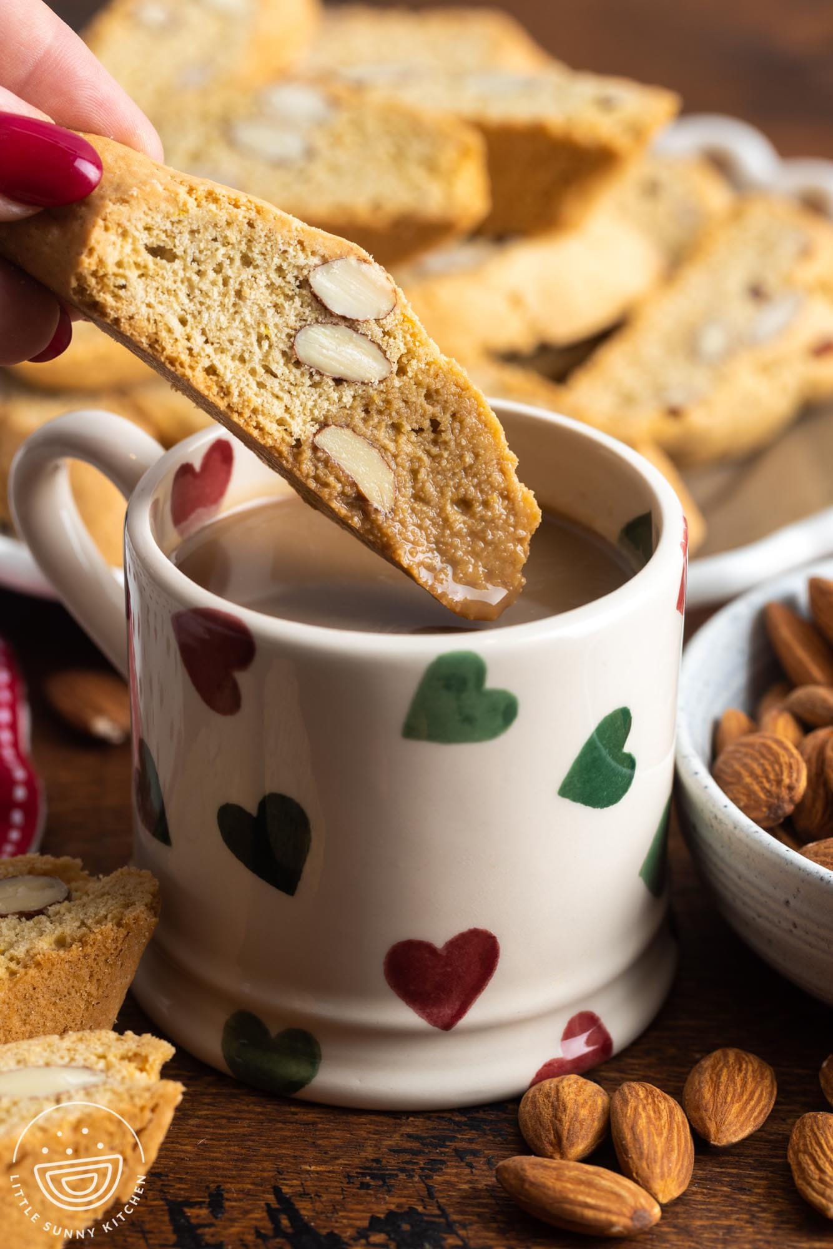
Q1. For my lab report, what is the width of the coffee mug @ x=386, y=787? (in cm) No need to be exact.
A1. 11 cm.

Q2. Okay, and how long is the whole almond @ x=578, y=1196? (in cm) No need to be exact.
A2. 2 cm.

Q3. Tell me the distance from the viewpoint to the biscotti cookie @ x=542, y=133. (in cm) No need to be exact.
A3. 50 cm.

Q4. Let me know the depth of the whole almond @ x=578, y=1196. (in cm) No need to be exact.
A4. 27 cm.

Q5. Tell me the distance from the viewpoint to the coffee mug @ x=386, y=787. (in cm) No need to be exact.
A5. 27 cm.

